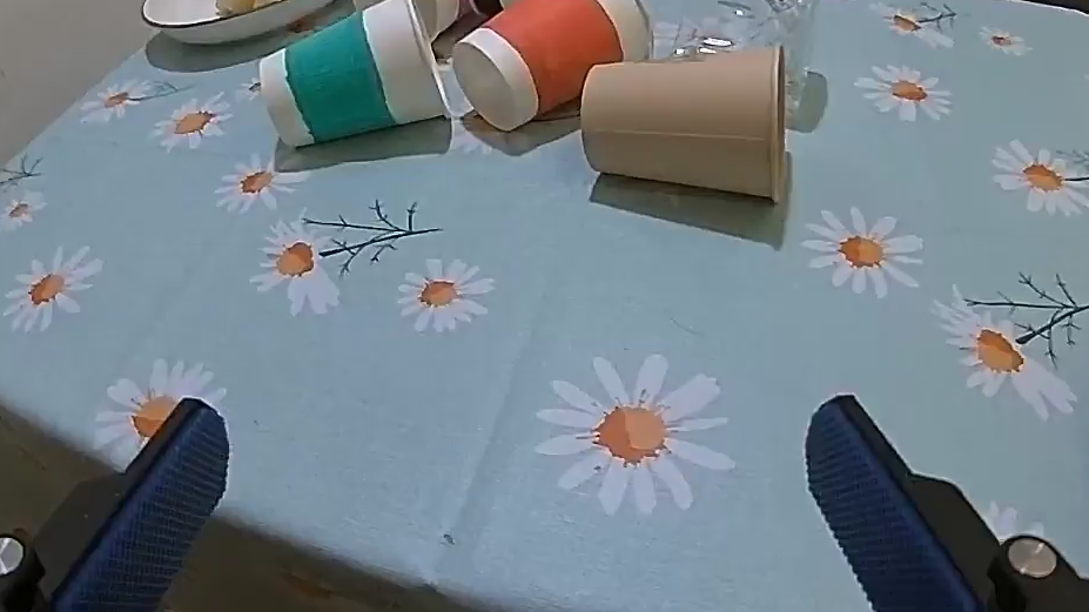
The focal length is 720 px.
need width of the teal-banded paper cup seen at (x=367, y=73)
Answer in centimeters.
Looks like 6.0cm.
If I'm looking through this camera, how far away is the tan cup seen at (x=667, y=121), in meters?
The camera is 0.298m from the tan cup seen at (x=667, y=121).
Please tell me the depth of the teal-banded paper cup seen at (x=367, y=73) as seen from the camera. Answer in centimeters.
Estimated at 35.9cm.
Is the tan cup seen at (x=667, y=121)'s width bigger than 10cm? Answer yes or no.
no
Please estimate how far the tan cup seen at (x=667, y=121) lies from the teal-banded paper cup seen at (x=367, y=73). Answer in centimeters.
approx 15.6cm
